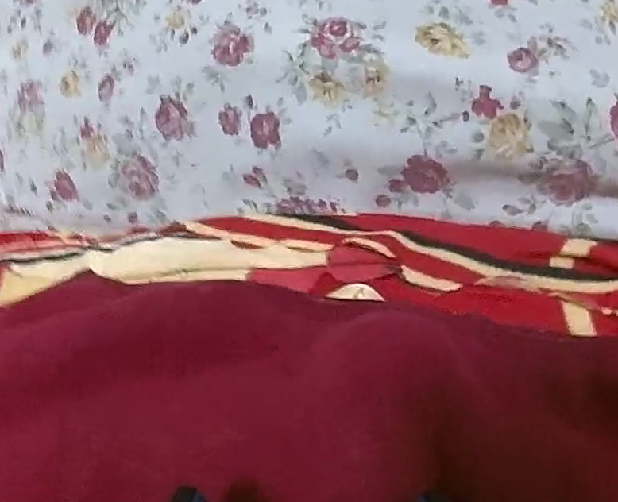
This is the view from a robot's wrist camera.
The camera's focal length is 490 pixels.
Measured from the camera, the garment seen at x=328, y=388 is 5.7 inches away.
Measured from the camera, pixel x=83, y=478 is 5.2 inches away.
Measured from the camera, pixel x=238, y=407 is 5.7 inches away.
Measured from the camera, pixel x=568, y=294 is 8.1 inches away.
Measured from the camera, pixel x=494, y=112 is 8.9 inches away.
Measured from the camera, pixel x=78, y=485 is 5.1 inches away.
